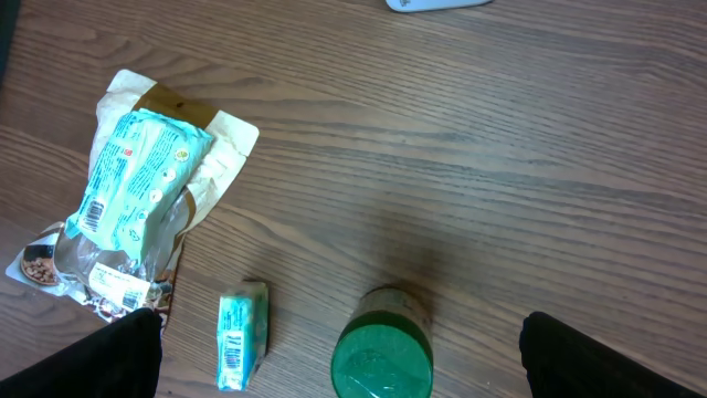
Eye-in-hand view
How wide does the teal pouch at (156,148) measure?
Roughly 6.7 centimetres.

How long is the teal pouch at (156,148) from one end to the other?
Roughly 12.4 centimetres.

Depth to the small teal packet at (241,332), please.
Roughly 27.9 centimetres.

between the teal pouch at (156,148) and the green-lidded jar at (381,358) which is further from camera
The teal pouch.

